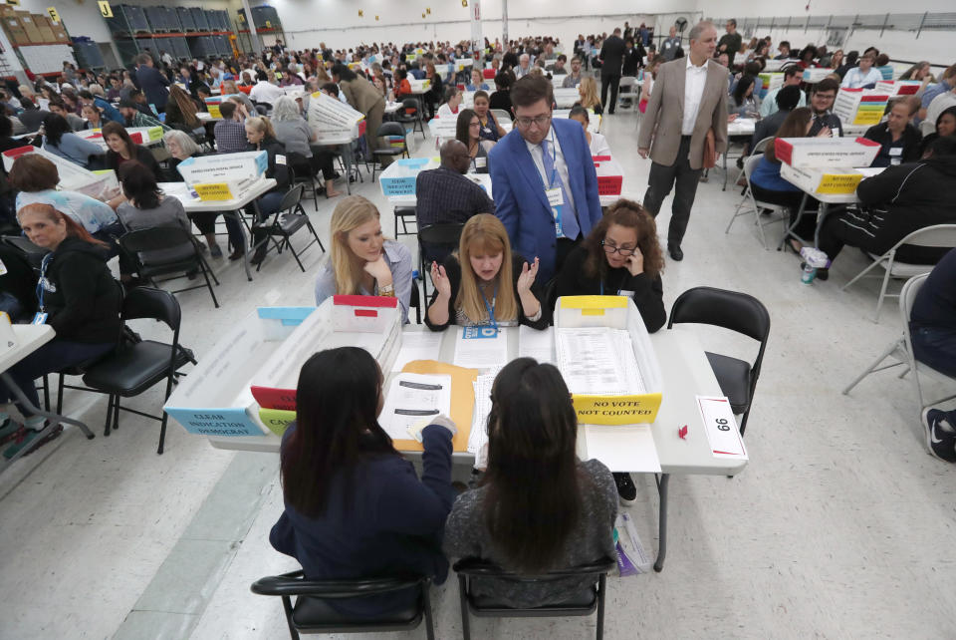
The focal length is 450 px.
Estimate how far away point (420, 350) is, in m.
1.94
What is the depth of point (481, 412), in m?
1.53
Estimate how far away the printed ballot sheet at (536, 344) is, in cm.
191.4
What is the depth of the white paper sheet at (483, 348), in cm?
188.4
